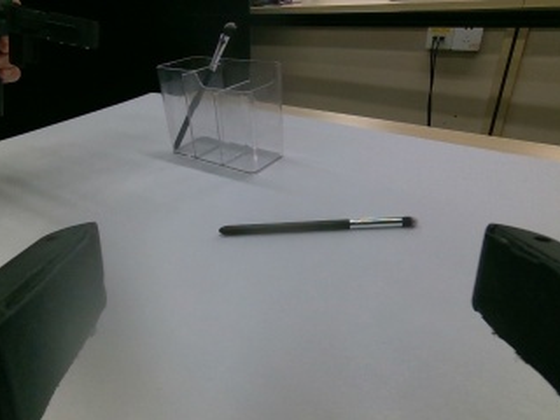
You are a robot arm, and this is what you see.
Is the distance from the camera to point (476, 221) greater than the distance to point (510, 387)? (Y/N)
Y.
Give me the range from the camera to point (42, 398). Report lengths in centimetres.
6 centimetres.
How much distance separates the camera from point (34, 370), in centimetres?
6 centimetres.
Give the depth of point (399, 44) relative to the camera. Report lengths in centimetres.
142 centimetres.
distance from point (42, 398) to point (499, 179), in centimetres?
39 centimetres.
Depth reading at point (324, 86), in centimetres?
165 centimetres.
What's the distance from my viewpoint to point (499, 179), in centimetres?
36 centimetres.
